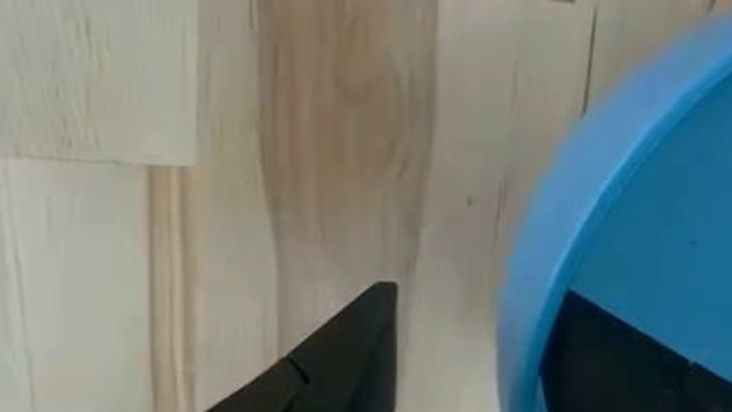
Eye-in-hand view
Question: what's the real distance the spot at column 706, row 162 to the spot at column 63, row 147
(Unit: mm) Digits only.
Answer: 150

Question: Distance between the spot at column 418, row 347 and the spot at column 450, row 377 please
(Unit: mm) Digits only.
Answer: 15

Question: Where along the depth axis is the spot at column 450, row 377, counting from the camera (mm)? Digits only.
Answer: 178

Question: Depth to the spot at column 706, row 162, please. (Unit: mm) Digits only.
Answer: 133

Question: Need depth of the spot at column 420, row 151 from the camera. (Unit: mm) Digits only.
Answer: 157

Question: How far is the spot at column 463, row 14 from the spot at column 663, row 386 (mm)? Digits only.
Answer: 107

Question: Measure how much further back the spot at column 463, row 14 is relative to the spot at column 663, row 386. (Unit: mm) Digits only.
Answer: 82

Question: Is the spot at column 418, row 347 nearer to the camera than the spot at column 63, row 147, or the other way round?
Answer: spot at column 63, row 147

